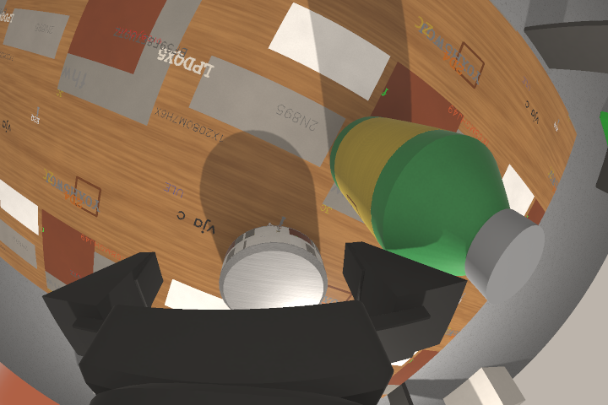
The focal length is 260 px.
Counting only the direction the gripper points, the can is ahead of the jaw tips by 2 inches.
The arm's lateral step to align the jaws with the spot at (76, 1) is 6 inches left.
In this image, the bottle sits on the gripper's right.
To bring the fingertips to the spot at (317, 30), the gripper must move 2 inches right, 5 inches up and 3 inches forward.
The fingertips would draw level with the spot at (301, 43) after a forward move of 3 inches.
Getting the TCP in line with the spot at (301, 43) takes 1 inch right and 5 inches up.
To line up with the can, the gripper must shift right.
